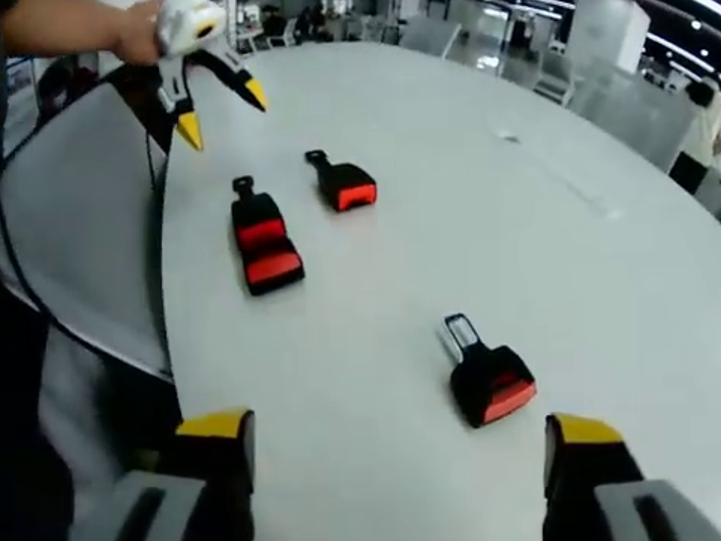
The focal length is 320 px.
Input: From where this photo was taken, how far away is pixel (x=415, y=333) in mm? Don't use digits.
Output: Two hundred forty millimetres.
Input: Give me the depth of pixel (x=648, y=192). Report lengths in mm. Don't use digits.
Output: Four hundred seventy-six millimetres.
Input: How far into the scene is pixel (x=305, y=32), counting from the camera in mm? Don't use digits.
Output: Three thousand eight hundred fifty-eight millimetres.
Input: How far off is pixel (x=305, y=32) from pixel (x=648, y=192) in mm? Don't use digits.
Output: Five thousand one hundred thirty-six millimetres.
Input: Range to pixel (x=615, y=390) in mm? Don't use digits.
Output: One hundred ninety-four millimetres.
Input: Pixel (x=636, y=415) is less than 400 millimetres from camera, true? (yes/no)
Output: Yes.
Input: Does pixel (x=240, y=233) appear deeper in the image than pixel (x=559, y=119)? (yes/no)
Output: No.
